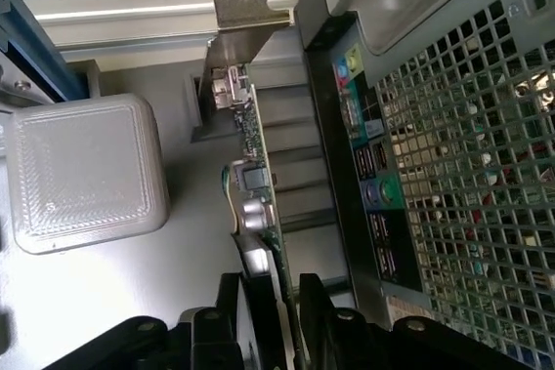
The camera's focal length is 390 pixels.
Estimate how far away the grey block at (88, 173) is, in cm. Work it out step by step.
Real size ≈ 2.8 cm
Endpoints: (9, 185), (161, 162)
Size in pixels = √((161 − 9)² + (185 − 162)²) = 154 px
Distance = focal length × real size ÷ size in pixels = 390 × 2.8 ÷ 154 = 7.1 cm
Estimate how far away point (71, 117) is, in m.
0.07
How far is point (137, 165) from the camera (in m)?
0.07
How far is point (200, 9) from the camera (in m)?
0.24
